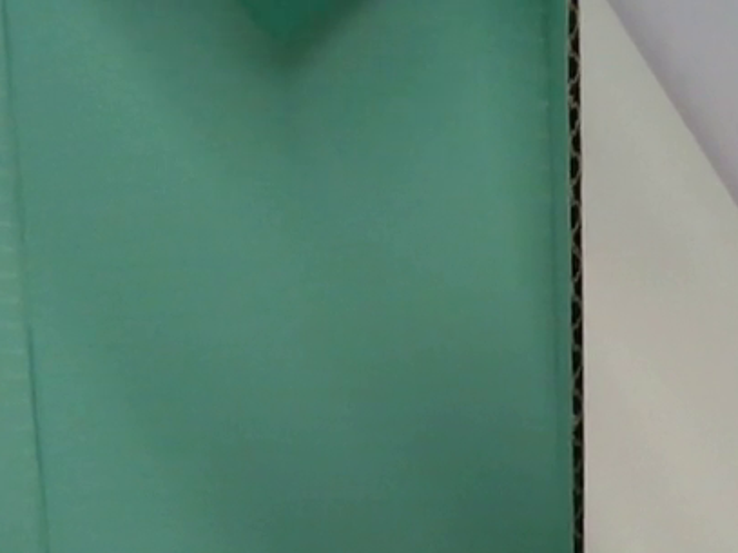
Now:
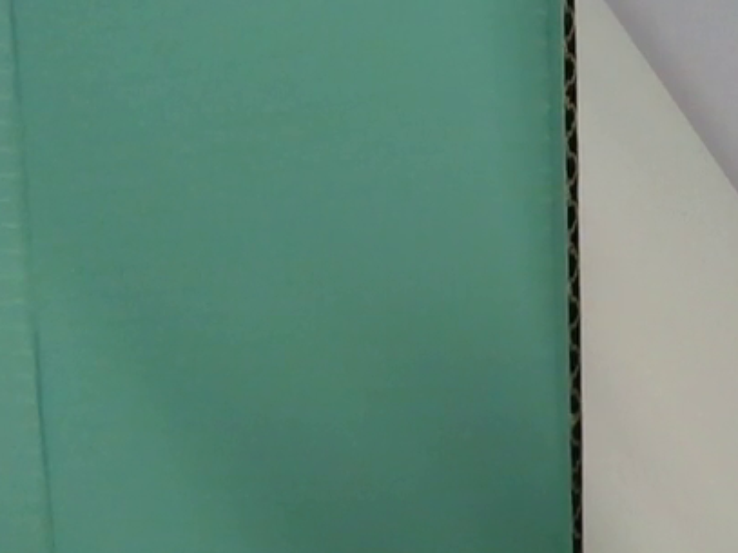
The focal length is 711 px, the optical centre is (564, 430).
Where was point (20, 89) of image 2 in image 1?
[78, 112]
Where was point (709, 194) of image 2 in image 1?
[714, 212]
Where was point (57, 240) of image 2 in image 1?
[109, 264]
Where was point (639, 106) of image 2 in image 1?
[648, 121]
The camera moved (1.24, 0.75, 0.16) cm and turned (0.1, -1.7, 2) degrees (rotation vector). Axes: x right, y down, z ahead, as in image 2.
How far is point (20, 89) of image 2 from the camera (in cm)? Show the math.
Match in image 1: (78, 112)
Lens distortion: small
Corrected for the turn = (78, 112) rotated by (-0.1, 1.7, -2) degrees = (98, 136)
Shift in x = 98 - 20 = 78 px
Pixels from centre = 98 - 564 = -466 px
Depth = (focal length × move right - pixels from centre × move ahead) / shift = (711 × 1.24 - (-466) × 0.16) / 78 = (881.64 - (-74.56)) / 78 = 956.2 / 78 = 12.3 cm
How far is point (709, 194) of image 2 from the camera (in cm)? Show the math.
Match in image 1: (714, 212)
Lens distortion: small
Corrected for the turn = (714, 212) rotated by (-0.1, 1.7, -2) degrees = (728, 206)
Shift in x = 728 - 709 = 19 px
Pixels from centre = 728 - 564 = 164 px
Depth = (focal length × move right - pixels from centre × move ahead) / shift = (711 × 1.24 - 164 × 0.16) / 19 = (881.64 - 26.24) / 19 = 855.4 / 19 = 45.0 cm
